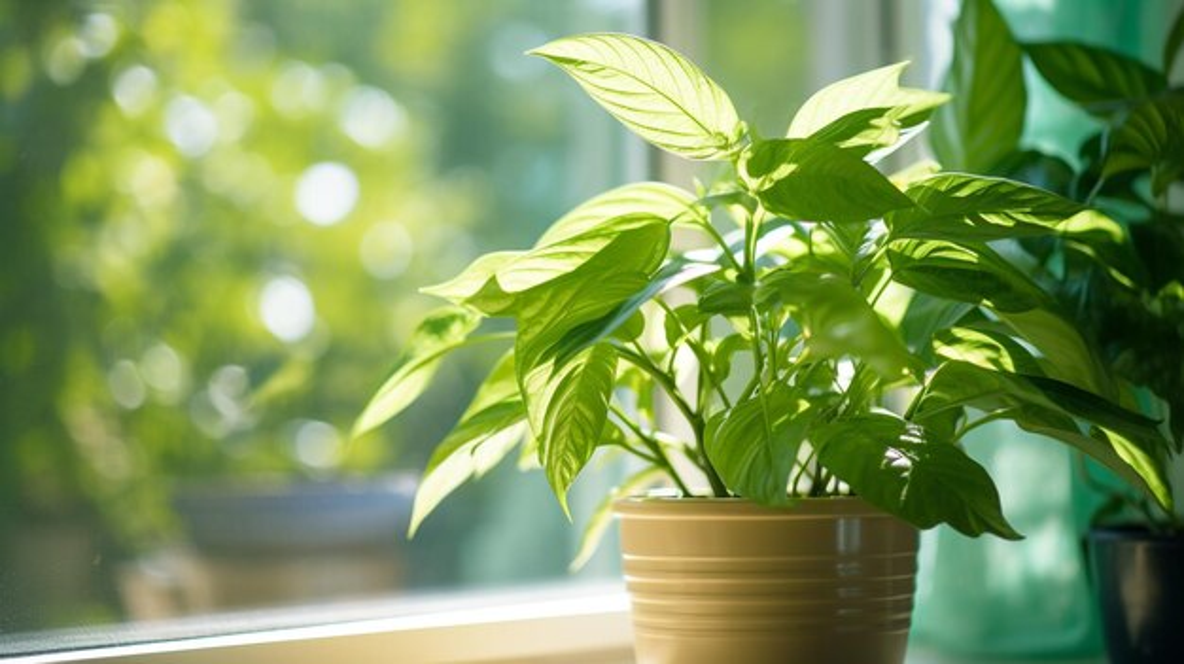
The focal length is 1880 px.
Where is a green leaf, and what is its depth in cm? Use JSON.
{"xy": [1046, 415], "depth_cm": 85.8}
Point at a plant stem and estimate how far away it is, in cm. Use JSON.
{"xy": [683, 409], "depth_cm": 91.7}
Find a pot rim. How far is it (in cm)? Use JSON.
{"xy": [742, 506], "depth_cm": 86.4}
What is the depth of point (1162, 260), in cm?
104.4
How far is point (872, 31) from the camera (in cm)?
133.2
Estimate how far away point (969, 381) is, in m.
0.866
